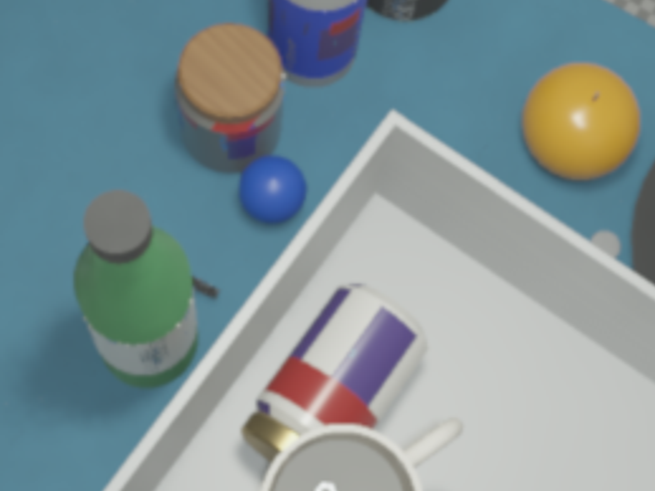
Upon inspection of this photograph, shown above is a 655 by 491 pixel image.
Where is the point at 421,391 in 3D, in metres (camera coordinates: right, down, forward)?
(0.057, 0.089, 0.835)

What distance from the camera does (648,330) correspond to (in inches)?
30.72

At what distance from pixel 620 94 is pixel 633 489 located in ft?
0.792

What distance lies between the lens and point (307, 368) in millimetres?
773

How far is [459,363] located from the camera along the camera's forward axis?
33.13 inches

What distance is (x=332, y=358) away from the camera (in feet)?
2.532

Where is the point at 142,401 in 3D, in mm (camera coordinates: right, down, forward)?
(-110, 93, 826)

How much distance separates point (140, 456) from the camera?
0.697 meters

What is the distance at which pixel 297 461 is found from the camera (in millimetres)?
752

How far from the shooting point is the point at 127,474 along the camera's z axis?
0.694 m

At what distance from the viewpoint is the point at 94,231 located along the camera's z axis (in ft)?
2.018

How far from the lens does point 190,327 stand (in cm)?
76.5

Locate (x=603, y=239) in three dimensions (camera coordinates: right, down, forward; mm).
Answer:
(178, -4, 872)
